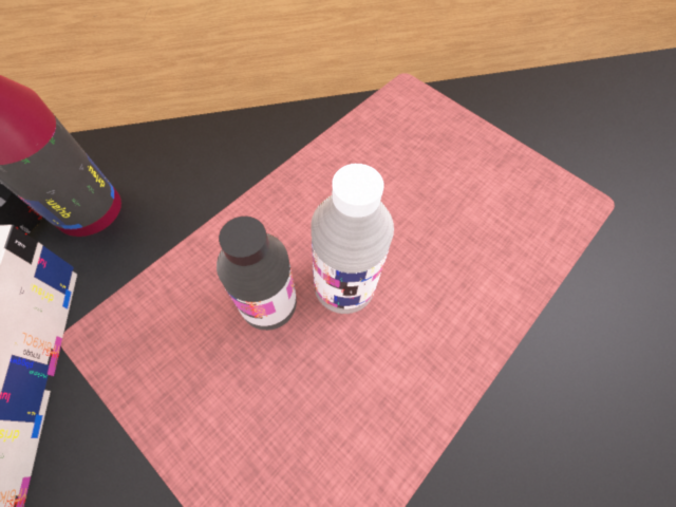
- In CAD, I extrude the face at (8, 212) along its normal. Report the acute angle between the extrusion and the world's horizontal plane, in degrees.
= 0
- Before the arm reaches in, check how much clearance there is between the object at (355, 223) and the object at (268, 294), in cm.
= 1.8
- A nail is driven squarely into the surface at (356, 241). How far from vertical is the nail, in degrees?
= 63
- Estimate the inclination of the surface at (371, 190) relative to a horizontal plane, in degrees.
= 0
